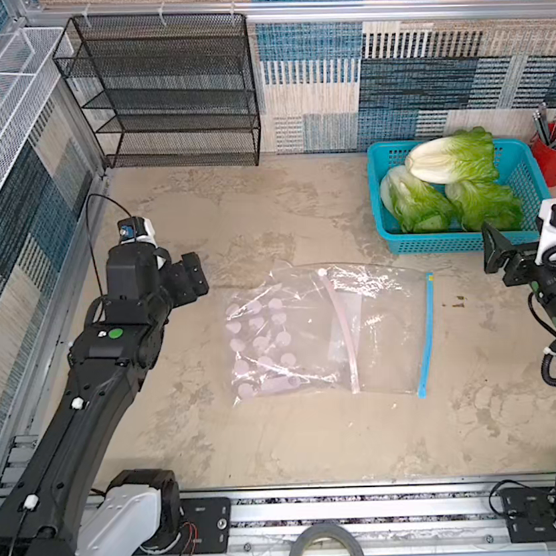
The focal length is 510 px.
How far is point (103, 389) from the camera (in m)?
0.52
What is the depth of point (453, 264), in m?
1.03
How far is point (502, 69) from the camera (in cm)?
110.1
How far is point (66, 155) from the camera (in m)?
1.13
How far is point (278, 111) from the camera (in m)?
1.17
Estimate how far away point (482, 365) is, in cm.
90.7
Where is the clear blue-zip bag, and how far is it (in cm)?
(384, 317), 96.3 cm
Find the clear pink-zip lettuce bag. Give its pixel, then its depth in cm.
(298, 328), 93.0 cm
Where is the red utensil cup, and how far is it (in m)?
(552, 154), 1.088 m
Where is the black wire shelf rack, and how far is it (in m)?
(162, 88), 1.113 m
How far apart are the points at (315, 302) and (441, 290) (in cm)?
25.0
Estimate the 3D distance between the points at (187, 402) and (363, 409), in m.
0.30
